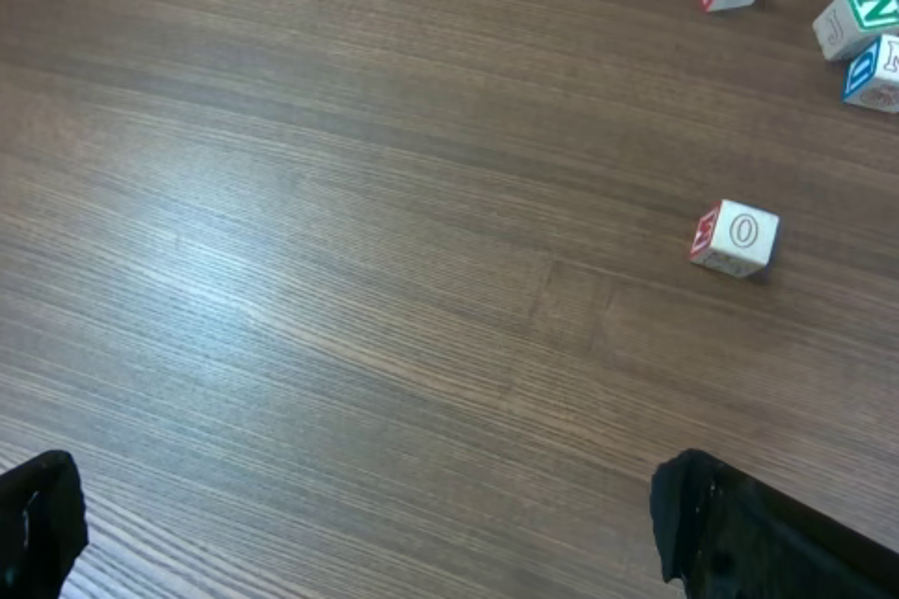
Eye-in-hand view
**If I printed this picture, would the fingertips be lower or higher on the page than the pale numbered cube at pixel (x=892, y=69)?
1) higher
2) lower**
2)

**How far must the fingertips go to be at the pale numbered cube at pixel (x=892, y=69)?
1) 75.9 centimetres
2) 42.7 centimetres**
2)

